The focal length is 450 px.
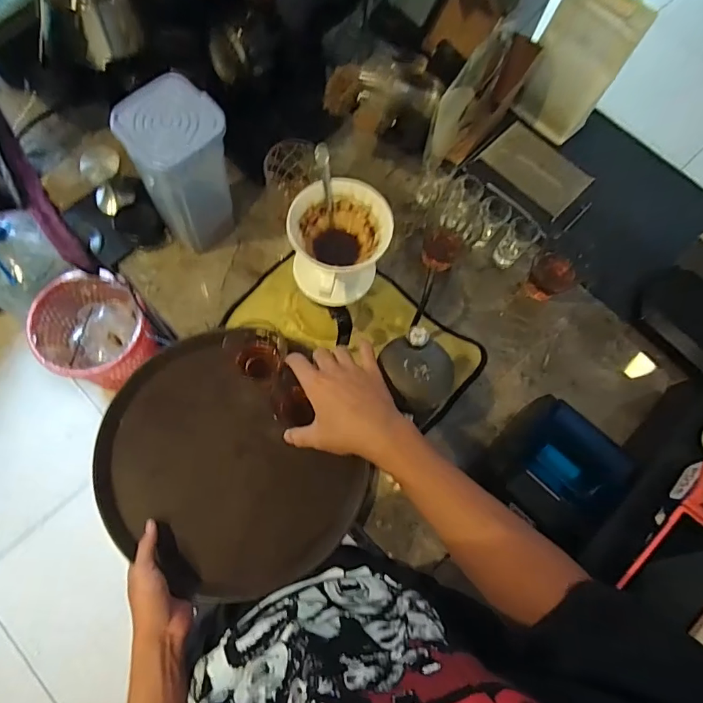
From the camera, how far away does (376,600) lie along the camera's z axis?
0.392 metres

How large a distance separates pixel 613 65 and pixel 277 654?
2.862 feet

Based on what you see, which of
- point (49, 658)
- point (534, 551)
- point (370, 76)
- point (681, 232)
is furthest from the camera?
point (49, 658)

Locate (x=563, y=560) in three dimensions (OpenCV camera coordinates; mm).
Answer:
(169, 169, 365)

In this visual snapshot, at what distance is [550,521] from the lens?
0.534 meters

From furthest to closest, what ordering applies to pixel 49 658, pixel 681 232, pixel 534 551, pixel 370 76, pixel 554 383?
pixel 49 658
pixel 681 232
pixel 554 383
pixel 370 76
pixel 534 551

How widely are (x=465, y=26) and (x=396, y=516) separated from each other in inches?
27.93

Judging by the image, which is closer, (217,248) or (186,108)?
(186,108)

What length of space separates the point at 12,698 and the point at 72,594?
338 mm

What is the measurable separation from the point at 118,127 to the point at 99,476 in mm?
419

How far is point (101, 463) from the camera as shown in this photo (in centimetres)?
53.8

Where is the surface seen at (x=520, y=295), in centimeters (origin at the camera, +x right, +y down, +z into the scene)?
(25.4, -8.0, 72.3)

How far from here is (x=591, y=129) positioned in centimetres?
92.7

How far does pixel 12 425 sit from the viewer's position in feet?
4.543

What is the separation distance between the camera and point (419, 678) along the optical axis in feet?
0.782

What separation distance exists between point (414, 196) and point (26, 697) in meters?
1.717

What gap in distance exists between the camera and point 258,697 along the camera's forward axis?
0.913ft

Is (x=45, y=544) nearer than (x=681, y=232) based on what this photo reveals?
No

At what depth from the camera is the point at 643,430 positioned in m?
0.626

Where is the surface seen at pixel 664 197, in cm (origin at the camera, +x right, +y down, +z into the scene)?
(51.2, -24.8, 82.3)

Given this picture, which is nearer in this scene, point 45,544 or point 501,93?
point 501,93

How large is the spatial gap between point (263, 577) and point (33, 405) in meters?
1.271

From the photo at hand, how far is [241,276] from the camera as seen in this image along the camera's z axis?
0.674 metres
